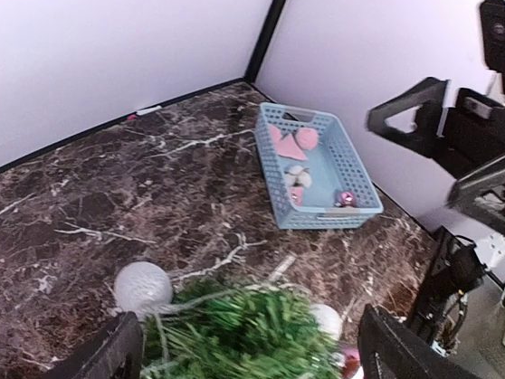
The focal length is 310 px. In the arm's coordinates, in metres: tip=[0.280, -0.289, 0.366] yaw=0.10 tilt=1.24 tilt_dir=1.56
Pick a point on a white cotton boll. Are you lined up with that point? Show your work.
White cotton boll: at (144, 288)
Where the gripper would land if it went straight down: (206, 364)
Offset right in the picture: about -0.043 m
Offset up in the picture: about 0.066 m
Picture right, in the arm's axes = (cos(yaw), sin(yaw)) = (cos(0.10), sin(0.10)) = (0.995, 0.100)
Picture up, in the arm's axes = (-sin(yaw), cos(yaw)) = (-0.100, 0.995)
Move = offset right * picture right + offset up * picture up = -0.043 * (0.995, 0.100) + 0.066 * (-0.100, 0.995) = (-0.049, 0.061) m
Goal = tip + move = (0.280, -0.289) + (-0.049, 0.061) = (0.231, -0.228) m
Distance to move = sqrt((-0.049)^2 + 0.061^2) = 0.078 m
Lined up (within 0.02 m)? 0.078 >= 0.02, so no
